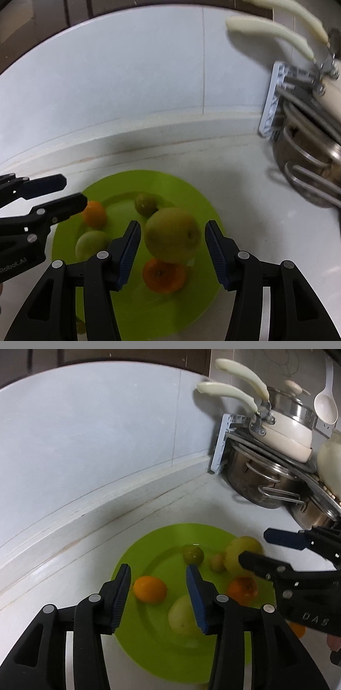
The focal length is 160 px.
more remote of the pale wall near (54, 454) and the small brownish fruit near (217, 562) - The small brownish fruit.
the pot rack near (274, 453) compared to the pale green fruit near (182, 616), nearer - The pale green fruit.
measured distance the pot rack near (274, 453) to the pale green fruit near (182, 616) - 13.0 inches.
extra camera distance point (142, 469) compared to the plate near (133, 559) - 2.8 inches.
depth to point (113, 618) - 2.6 inches.
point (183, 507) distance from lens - 12.2 inches.
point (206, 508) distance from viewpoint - 12.4 inches.
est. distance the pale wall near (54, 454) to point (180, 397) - 8.7 inches.
